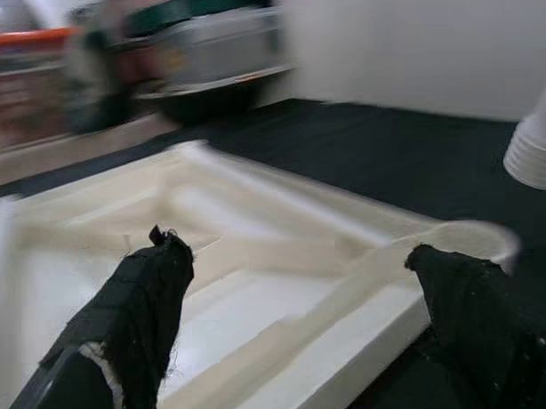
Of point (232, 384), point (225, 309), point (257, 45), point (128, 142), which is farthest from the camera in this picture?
point (128, 142)

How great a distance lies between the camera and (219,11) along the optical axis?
0.867 m

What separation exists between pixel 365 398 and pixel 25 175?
109.4cm

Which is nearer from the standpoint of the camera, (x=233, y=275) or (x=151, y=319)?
(x=151, y=319)

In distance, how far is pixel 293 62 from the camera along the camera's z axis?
0.977m

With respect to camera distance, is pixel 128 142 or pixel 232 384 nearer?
pixel 232 384

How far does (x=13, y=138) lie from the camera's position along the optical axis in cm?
100.3

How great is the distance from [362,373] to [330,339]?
1.06 inches

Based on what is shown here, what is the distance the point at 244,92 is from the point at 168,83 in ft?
0.829

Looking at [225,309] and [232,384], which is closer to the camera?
[232,384]

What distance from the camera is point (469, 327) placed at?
0.076m

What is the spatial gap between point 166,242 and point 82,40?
1153 mm

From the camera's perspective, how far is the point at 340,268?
27.8 centimetres

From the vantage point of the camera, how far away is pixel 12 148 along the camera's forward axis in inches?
39.59

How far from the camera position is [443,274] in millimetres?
89

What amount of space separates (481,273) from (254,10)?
0.958m

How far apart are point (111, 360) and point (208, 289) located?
0.817 feet

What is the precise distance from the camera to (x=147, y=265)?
0.081 metres

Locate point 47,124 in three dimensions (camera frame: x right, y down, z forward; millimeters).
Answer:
(-631, -223, 1027)

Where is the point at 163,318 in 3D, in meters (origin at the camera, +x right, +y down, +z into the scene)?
(-0.025, 0.026, 0.082)

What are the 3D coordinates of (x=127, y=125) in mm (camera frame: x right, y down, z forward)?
(-434, -236, 1094)

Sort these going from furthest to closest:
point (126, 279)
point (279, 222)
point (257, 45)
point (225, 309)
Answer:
point (257, 45) > point (279, 222) > point (225, 309) > point (126, 279)

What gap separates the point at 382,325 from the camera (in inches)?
8.09
